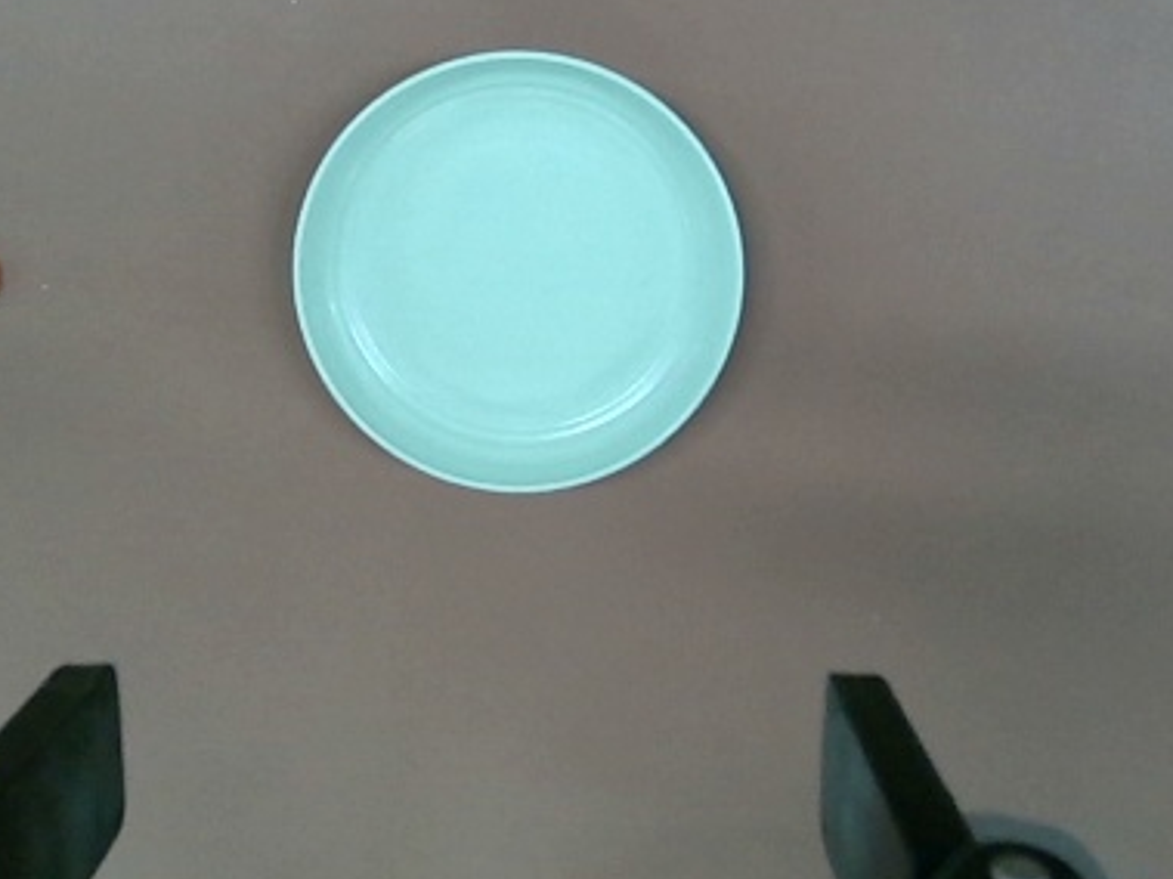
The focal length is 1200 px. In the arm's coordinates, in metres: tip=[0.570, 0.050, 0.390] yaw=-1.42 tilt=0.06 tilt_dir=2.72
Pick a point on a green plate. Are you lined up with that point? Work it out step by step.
Green plate: pixel (524, 270)
Spot straight below the gripper: (555, 256)
Gap right in the picture ≈ -0.014 m
Gap up in the picture ≈ -0.006 m
Picture right, in the arm's axes = (cos(yaw), sin(yaw)) = (cos(-1.42), sin(-1.42)) = (0.150, -0.989)
Picture up, in the arm's axes = (-sin(yaw), cos(yaw)) = (0.989, 0.150)
Move = gap right · picture right + gap up · picture up = -0.014 · (0.150, -0.989) + (-0.006) · (0.989, 0.150) = (-0.008, 0.013) m
Goal = tip + move = (0.570, 0.050) + (-0.008, 0.013) = (0.562, 0.063) m
Distance to move = √((-0.008)² + 0.013²) = 0.015 m
Lined up (within 0.02 m)? 0.015 < 0.02, so yes
